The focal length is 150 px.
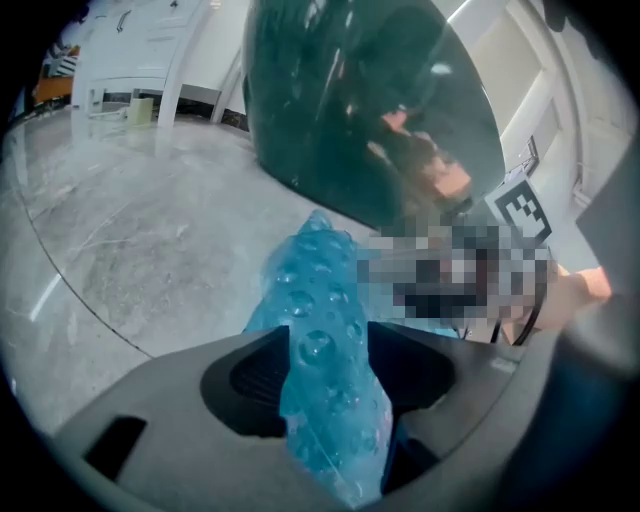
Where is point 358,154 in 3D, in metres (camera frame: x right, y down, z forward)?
(0.082, -0.229, 0.313)

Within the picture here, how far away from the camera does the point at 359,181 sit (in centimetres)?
37.2

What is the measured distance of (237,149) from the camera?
448 mm

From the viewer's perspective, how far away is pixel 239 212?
0.250 meters

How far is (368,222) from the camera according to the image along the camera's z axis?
0.500 m

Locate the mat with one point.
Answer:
(323,310)

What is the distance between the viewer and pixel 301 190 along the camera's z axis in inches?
16.12

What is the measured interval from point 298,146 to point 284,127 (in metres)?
0.054

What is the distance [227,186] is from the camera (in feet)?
0.920

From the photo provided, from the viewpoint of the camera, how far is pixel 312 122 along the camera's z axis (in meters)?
0.261

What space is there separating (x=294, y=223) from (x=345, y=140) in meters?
0.218

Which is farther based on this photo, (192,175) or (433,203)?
(433,203)

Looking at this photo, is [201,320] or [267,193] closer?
[201,320]

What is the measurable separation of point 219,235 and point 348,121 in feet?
1.074

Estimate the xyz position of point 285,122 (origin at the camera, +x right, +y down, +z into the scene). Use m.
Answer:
(-0.083, -0.287, 0.267)

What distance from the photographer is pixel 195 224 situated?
18.5 cm

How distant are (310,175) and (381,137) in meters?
0.194

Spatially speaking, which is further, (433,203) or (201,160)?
(433,203)
